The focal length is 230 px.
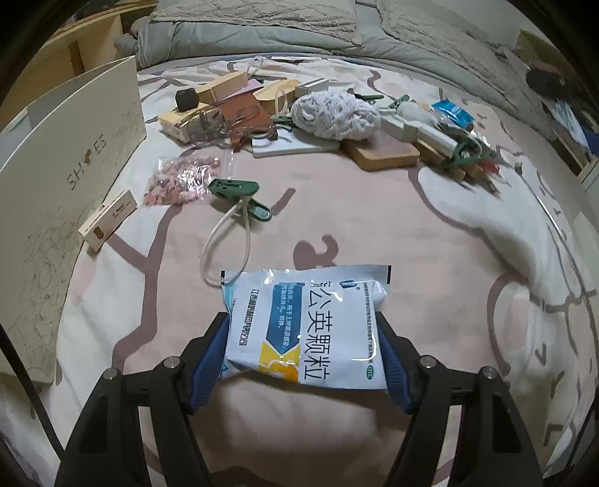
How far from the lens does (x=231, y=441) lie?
0.09m

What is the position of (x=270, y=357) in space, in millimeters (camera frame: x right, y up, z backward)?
(-12, -43, -91)

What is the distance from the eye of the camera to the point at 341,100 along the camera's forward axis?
168 mm

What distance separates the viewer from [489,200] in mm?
192

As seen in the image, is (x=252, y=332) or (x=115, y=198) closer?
(x=252, y=332)

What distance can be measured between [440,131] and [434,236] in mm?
140

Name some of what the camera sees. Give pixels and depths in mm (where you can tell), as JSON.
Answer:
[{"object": "cream shoe box", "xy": [71, 161]}, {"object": "blue packet", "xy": [451, 112], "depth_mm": 246}, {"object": "green clip", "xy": [240, 197], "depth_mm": 150}, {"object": "pink cartoon-print blanket", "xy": [374, 210], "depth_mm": 165}, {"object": "small cream carton", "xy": [107, 219], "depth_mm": 132}, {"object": "wooden board", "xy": [386, 152], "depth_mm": 190}]

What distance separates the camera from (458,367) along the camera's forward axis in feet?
0.35

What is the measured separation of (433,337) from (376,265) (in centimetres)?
6.1

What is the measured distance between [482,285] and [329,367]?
5.66 inches

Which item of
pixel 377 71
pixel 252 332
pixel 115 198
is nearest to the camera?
pixel 252 332

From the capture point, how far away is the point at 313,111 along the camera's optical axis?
0.17 meters

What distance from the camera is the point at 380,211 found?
6.48 inches

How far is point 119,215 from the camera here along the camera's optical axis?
14.3 cm

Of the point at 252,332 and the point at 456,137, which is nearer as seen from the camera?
the point at 252,332

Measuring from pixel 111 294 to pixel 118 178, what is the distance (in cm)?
13.9

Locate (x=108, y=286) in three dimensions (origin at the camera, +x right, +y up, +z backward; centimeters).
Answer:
(-13.3, -2.1, -12.1)

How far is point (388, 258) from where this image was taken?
0.14m
